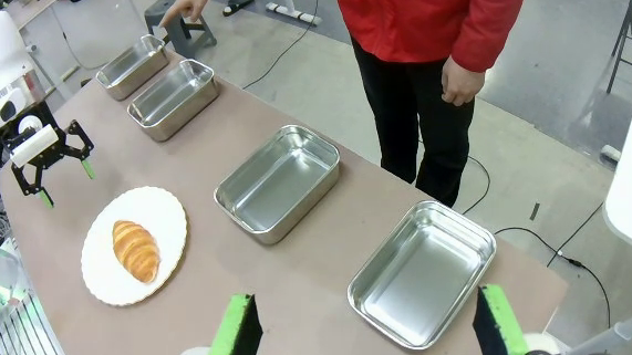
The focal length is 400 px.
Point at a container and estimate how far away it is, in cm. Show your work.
Pixel: (270, 192)
Endpoints: (238, 223), (322, 140)
Span in the image = √((322 − 238)² + (223 − 140)²) = 118 px
Real span ≈ 18.8 cm
Distance from the camera = focal length × real span ÷ span in the image = 400 × 18.8 ÷ 118 = 63.7 cm
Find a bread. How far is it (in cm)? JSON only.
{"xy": [135, 244], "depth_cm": 56.5}
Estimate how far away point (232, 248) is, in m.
0.595
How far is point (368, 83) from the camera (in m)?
1.113
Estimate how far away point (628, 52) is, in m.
2.044
